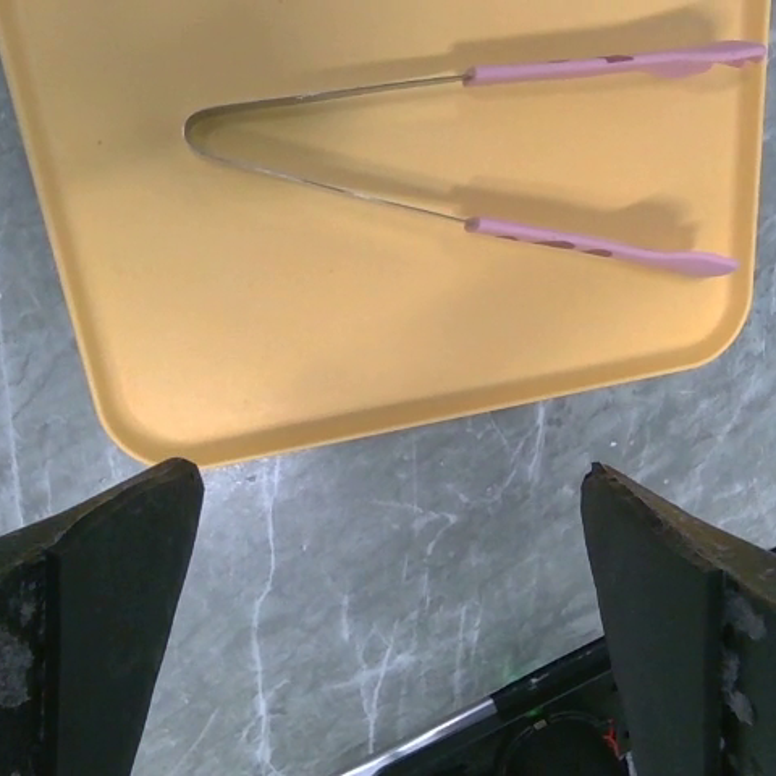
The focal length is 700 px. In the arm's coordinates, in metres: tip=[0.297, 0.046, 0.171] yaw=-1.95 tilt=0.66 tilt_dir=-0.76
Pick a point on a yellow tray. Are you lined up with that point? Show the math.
Yellow tray: pixel (299, 319)
Spot straight below the gripper: (298, 332)
Gap right in the image ≈ 0.001 m
Gap up in the image ≈ 0.006 m
Image right, in the arm's axes = (cos(yaw), sin(yaw)) = (cos(-1.95), sin(-1.95)) = (-0.370, -0.929)
Image up, in the arm's axes = (-sin(yaw), cos(yaw)) = (0.929, -0.370)
Move = gap right × image right + gap up × image up = 0.001 × (-0.370, -0.929) + 0.006 × (0.929, -0.370) = (0.005, -0.003) m
Goal = tip + move = (0.297, 0.046) + (0.005, -0.003) = (0.302, 0.043) m
Distance to move = √(0.005² + (-0.003)²) = 0.006 m
Lined up (within 0.02 m)? 0.006 < 0.02, so yes
